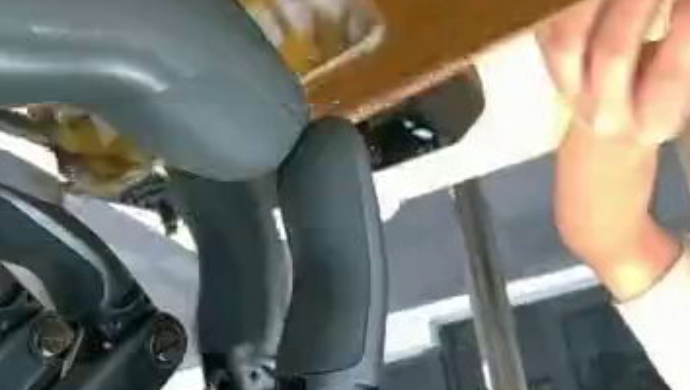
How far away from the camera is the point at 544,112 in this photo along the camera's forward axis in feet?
1.77

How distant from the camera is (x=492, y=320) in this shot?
53.90 inches

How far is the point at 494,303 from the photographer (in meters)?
1.38

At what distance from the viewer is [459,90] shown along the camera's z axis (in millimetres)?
430

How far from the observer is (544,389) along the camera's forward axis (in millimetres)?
3548
